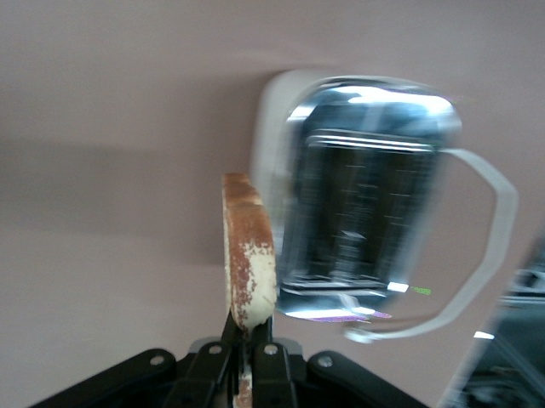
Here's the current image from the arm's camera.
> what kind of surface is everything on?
a plain pinkish-grey surface
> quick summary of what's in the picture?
A black gripper holds what looks like a slice of bread next to a shiny toaster with a pale cord, on a plain surface, with part of another shiny object at the lower right.
> depth of the point at 86,388
Reply in plain English.
Close to 9.7 cm.
> Out of the point at 136,73 and the bread at 248,255, which is closer in? Reply in plain English.
The bread at 248,255 is closest.
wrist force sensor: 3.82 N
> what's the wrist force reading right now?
The wrist force sensor reads 3.82 N.
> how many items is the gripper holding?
just one
